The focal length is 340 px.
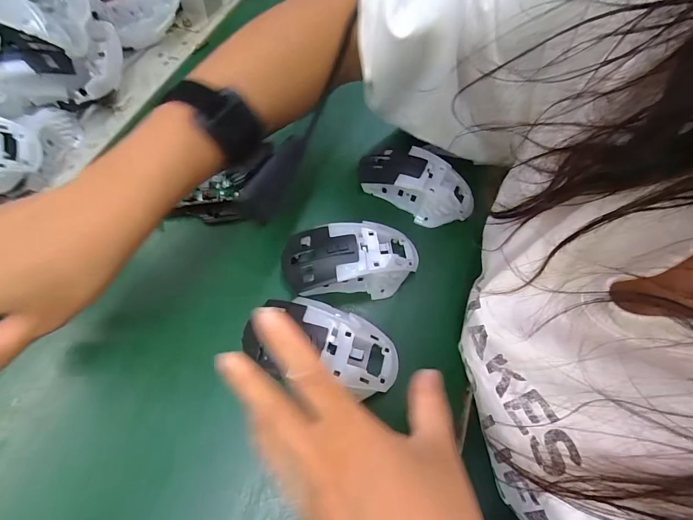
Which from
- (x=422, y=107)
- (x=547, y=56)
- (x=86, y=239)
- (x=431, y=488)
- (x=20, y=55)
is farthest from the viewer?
(x=20, y=55)

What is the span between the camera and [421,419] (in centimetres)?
18.0

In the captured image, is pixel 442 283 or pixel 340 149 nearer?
pixel 442 283

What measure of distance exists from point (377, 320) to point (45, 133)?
14.17 inches

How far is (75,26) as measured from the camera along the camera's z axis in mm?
348

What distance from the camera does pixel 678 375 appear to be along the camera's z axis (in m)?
0.12

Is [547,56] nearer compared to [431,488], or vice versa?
[431,488]

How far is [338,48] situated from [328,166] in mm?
110

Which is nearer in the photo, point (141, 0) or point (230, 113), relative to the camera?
point (230, 113)

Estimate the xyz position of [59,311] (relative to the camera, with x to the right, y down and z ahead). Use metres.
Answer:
(-0.153, 0.028, 0.182)

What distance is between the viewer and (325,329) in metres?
0.24

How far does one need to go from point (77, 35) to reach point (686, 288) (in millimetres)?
519

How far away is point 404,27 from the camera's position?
21.3 cm

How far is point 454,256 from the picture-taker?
0.33 metres

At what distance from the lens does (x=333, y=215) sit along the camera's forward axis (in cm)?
33.1

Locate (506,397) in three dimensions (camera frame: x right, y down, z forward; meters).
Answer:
(0.093, 0.079, 0.197)

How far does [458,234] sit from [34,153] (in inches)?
15.56

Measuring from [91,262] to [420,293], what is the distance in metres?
0.26

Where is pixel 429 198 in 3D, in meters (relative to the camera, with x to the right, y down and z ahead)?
(0.075, -0.055, 0.308)

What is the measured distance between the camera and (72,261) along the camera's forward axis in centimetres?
17.3

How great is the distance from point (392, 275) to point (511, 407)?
0.12 m

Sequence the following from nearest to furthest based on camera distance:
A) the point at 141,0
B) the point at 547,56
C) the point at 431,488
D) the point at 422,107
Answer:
the point at 431,488 → the point at 547,56 → the point at 422,107 → the point at 141,0

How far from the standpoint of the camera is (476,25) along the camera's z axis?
20.1 centimetres
